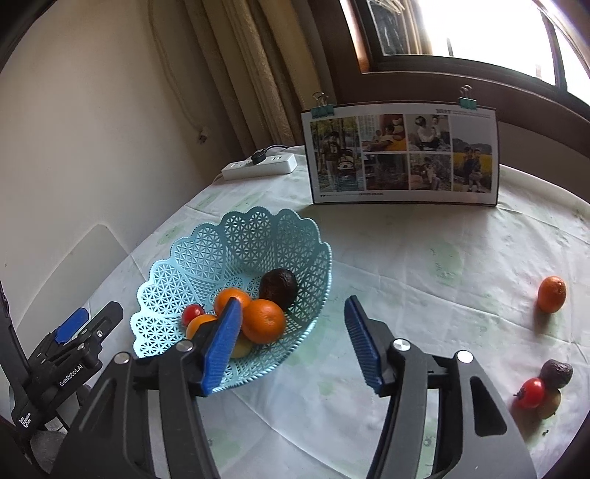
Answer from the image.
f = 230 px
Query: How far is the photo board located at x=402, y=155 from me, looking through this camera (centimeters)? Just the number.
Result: 26.2
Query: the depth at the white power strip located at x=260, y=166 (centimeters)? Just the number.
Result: 47.0
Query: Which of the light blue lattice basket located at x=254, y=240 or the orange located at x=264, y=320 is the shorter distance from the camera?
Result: orange
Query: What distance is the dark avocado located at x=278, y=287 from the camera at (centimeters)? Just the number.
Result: 20.6
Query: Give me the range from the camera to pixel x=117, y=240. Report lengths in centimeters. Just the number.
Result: 59.6
